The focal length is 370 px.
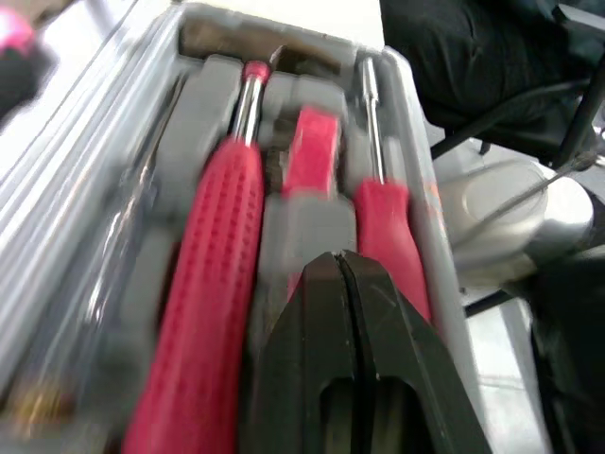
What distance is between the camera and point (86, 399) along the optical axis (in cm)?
8.2

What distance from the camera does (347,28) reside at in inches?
9.95

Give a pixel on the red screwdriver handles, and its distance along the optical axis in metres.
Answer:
(213, 284), 0.097 metres

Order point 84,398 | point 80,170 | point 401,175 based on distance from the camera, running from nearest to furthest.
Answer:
point 84,398 → point 80,170 → point 401,175

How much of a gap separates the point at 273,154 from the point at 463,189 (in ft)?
0.646

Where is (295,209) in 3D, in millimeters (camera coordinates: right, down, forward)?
(-3, -6, 118)

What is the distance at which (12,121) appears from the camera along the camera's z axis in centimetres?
11.1

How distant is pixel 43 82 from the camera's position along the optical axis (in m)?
0.123

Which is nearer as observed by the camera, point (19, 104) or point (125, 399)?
point (125, 399)

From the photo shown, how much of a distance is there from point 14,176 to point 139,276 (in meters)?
0.043

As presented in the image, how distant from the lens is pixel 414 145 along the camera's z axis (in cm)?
15.7

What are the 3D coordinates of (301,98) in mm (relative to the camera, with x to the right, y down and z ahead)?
(-2, -53, 154)

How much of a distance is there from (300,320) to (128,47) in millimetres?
136

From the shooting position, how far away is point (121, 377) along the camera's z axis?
87 millimetres

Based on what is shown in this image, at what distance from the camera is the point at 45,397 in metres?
0.079

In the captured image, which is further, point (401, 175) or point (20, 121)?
point (401, 175)

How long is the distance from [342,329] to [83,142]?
98 mm

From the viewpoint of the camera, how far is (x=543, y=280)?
0.761 feet
